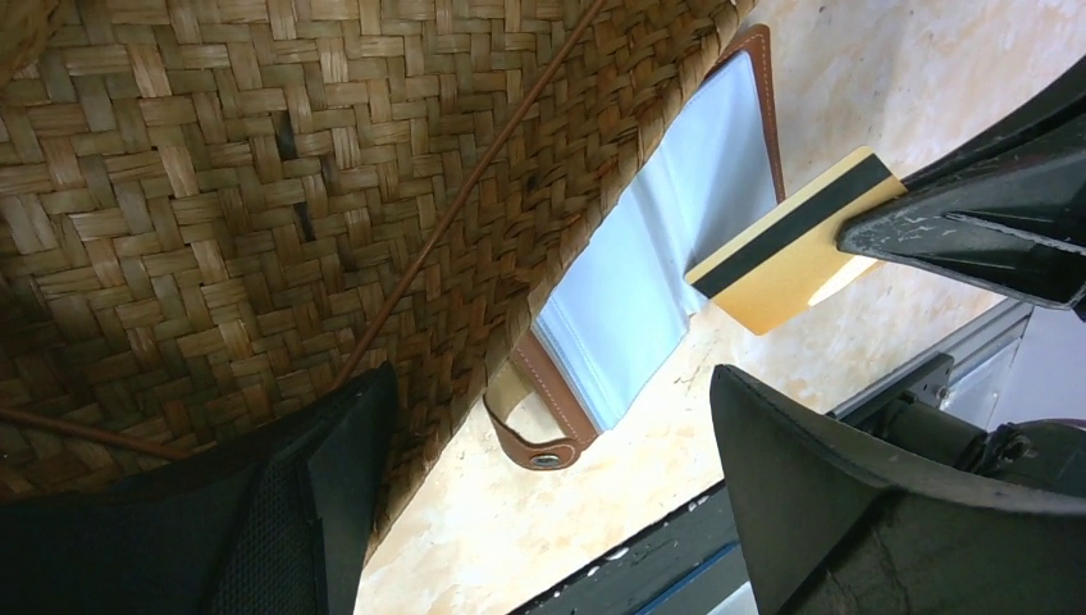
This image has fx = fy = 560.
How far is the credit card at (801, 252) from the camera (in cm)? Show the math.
Physical size: about 8.3 cm
Endpoints: (723, 309), (900, 182)
Apparent size = sqrt((900 - 723)^2 + (309 - 182)^2) = 218 px
Depth = focal length * physical size / apparent size = 560 * 8.3 / 218 = 21.3 cm
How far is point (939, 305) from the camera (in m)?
0.45
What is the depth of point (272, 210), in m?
0.15
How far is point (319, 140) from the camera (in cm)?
14.7
